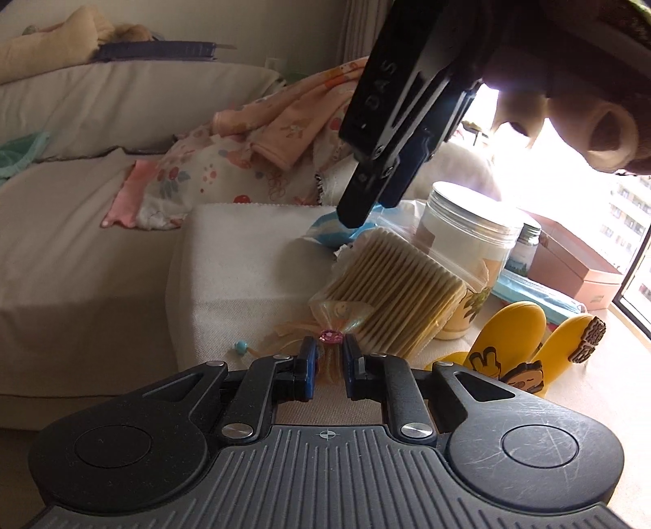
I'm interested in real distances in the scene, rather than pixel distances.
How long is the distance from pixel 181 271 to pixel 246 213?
0.114 metres

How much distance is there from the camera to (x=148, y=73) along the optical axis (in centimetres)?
60.2

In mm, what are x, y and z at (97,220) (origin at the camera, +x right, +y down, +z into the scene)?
(-349, -74, 364)

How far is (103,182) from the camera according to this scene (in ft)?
1.502

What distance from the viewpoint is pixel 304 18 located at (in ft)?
2.829

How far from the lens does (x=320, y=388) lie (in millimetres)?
161

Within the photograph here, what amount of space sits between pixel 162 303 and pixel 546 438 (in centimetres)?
37.0

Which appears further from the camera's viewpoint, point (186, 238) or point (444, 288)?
point (186, 238)

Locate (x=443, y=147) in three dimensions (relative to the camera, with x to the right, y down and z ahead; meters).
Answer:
(0.174, -0.179, 0.403)

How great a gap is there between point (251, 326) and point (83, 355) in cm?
31.0

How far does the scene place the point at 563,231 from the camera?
0.465 metres

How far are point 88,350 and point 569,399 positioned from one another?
536mm

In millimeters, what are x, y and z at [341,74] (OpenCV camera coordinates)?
(26, -319, 427)

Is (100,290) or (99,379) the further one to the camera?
(99,379)

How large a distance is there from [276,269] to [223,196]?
0.231 metres

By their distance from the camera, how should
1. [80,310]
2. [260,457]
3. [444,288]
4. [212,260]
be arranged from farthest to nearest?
[80,310] → [212,260] → [444,288] → [260,457]

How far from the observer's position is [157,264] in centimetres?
34.5

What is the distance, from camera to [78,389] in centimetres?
32.3

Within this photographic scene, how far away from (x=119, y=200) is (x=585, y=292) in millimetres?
709

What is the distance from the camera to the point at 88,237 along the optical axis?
0.334 metres

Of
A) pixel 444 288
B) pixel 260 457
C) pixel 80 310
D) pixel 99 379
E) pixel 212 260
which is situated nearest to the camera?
pixel 260 457

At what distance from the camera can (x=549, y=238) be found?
333 mm

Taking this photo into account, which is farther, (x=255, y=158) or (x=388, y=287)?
(x=255, y=158)
